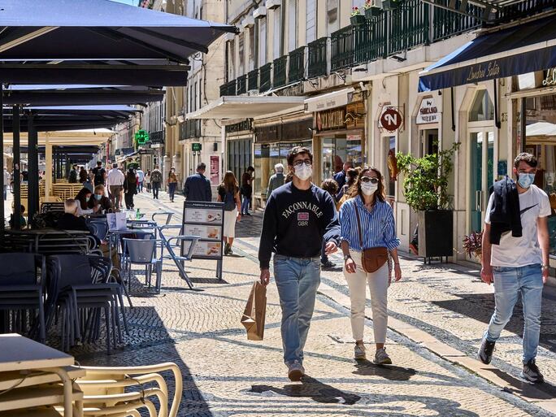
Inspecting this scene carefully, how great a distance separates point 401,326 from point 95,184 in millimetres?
27582

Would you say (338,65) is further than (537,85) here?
Yes

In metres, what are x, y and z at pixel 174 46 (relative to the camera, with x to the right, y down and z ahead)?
(-0.96, -1.50, 9.46)

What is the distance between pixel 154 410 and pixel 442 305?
8.37 metres

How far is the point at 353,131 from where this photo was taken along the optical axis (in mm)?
24153

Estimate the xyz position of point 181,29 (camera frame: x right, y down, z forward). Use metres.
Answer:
(-0.77, -1.42, 8.13)

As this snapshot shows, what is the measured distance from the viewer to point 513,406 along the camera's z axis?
7.24 metres

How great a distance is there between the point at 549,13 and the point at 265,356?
7.19 m

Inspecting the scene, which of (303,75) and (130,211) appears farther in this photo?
(303,75)

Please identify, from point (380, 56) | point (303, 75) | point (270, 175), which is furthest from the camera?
point (270, 175)

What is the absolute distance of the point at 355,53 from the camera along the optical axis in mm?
22669

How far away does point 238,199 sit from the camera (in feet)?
63.9

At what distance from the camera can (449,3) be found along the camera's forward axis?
15472mm

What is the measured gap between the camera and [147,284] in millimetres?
14112

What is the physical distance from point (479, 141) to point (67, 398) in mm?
14465

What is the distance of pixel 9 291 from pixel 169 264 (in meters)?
8.83

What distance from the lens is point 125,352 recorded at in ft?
29.6

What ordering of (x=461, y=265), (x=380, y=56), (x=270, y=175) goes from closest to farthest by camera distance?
1. (x=461, y=265)
2. (x=380, y=56)
3. (x=270, y=175)

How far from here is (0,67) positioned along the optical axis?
1004 cm

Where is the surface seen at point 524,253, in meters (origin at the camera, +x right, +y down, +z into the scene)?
(1.94, 0.35, 8.04)

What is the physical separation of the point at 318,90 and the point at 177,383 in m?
22.3

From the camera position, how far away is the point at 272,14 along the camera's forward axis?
3341cm

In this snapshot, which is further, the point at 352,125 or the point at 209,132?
the point at 209,132
